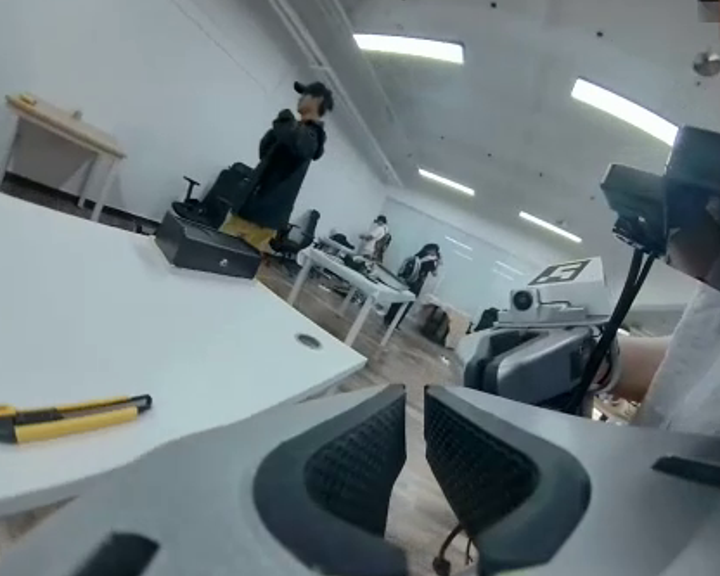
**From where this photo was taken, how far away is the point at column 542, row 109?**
About 2.19 metres

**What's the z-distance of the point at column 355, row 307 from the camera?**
About 4.02 metres

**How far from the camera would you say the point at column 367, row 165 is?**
About 5.01 metres

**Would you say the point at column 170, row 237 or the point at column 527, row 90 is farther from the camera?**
The point at column 527, row 90

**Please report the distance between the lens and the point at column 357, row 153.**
About 4.58 metres

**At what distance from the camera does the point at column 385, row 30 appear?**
About 2.30 metres

